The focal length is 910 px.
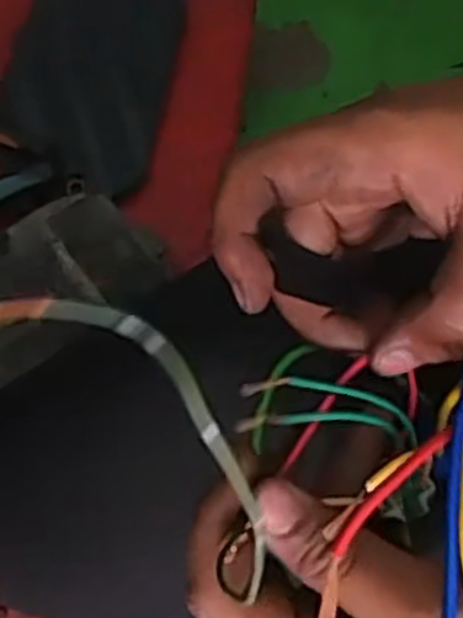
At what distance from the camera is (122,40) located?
673 millimetres

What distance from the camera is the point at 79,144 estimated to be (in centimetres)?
64.4

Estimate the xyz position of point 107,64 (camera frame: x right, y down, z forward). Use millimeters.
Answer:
(-92, -182, 665)

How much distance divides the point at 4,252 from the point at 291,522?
1.098 ft

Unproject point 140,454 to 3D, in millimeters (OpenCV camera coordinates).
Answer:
(-45, 72, 449)

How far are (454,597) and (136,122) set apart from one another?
1.570 feet

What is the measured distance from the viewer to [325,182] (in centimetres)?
27.9

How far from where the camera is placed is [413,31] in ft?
2.829

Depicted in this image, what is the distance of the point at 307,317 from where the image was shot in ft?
0.988

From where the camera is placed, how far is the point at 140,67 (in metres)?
0.671

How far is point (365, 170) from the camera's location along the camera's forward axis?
0.911 feet

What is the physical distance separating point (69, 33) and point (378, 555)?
20.13 inches

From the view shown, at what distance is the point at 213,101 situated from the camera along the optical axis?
0.660m

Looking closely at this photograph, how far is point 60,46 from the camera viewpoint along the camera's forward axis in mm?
658

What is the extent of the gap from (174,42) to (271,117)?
0.487 feet

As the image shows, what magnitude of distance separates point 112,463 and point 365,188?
22.5 centimetres

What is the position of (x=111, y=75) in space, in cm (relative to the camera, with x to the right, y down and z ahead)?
(-8.9, -17.3, 66.2)
